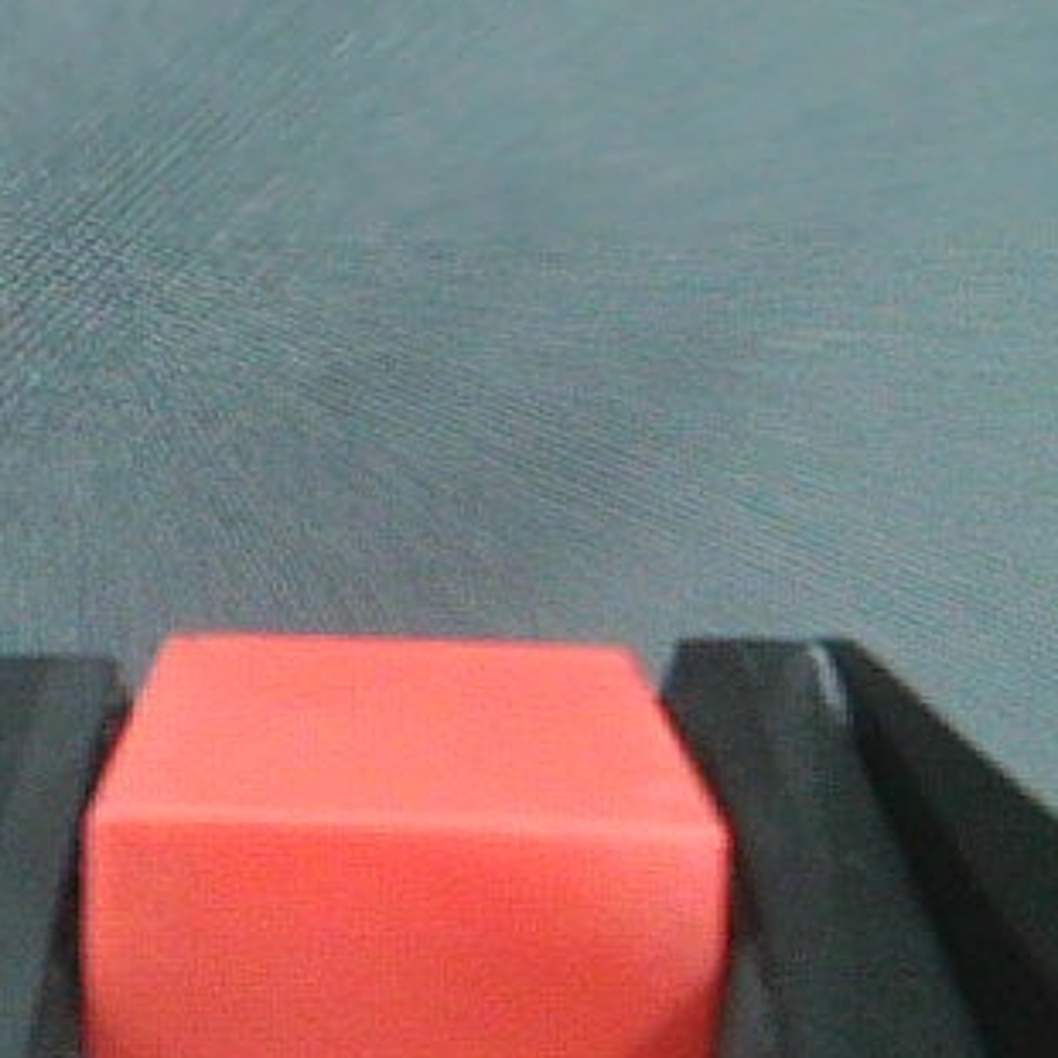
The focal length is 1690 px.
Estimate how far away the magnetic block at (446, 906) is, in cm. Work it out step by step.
Real size ≈ 3.4 cm
Opposite edges: (83, 906), (728, 906)
Size in pixels = 728 - 83 = 645 px
Distance = focal length × real size / size in pixels = 1690 × 3.4 / 645 = 8.9 cm
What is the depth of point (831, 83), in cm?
26.8
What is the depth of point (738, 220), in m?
0.259
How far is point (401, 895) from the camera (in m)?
0.089
